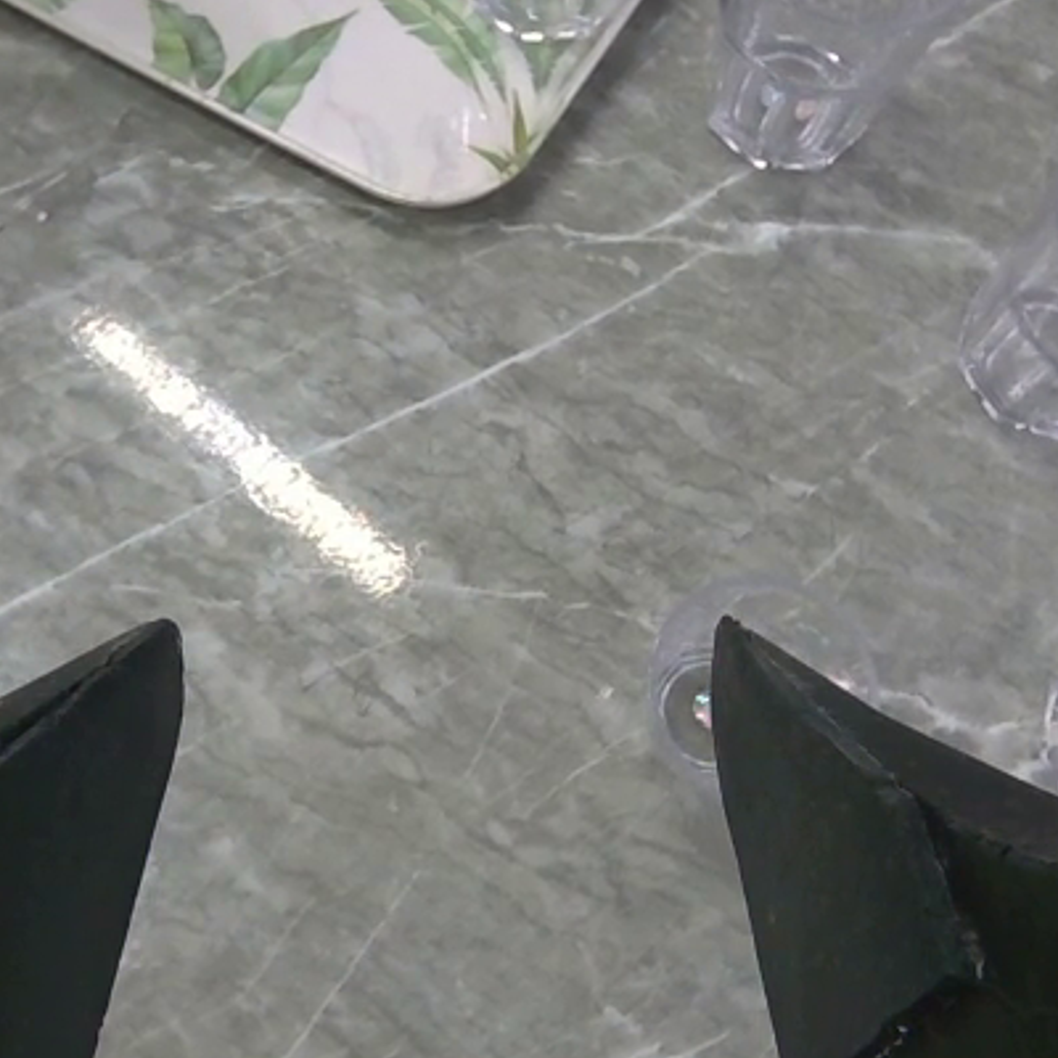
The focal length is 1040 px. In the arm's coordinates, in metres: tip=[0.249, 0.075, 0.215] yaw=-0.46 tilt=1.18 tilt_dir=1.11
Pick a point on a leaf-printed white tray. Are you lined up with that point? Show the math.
Leaf-printed white tray: pixel (313, 17)
Where the gripper would land if it went straight down: (466, 764)
Offset right in the image ≈ -0.064 m
Offset up in the image ≈ 0.299 m
Image right, in the arm's axes = (cos(yaw), sin(yaw)) = (cos(-0.46), sin(-0.46)) = (0.896, -0.444)
Image up, in the arm's axes = (-sin(yaw), cos(yaw)) = (0.444, 0.896)
Move = offset right · image right + offset up · image up = -0.064 · (0.896, -0.444) + 0.299 · (0.444, 0.896) = (0.075, 0.296) m
Target = tip + move = (0.249, 0.075) + (0.075, 0.296) = (0.324, 0.371) m
Distance to move = √(0.075² + 0.296²) = 0.305 m
Lined up (within 0.02 m)? 0.305 ≥ 0.02, so no
